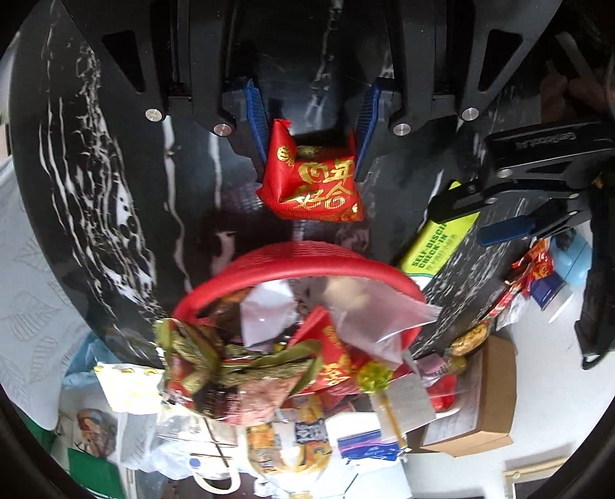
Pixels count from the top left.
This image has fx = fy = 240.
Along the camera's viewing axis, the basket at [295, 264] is 9.7 centimetres out.
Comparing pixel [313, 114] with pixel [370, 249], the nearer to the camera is pixel [313, 114].
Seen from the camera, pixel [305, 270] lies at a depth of 9.8 centimetres.
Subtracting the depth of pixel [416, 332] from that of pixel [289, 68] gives -6.1 centimetres.
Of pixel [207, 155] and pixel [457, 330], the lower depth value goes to pixel [207, 155].
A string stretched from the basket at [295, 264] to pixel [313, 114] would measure 8.0 centimetres.
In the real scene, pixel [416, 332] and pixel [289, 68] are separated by 19.4 centimetres, point to point.
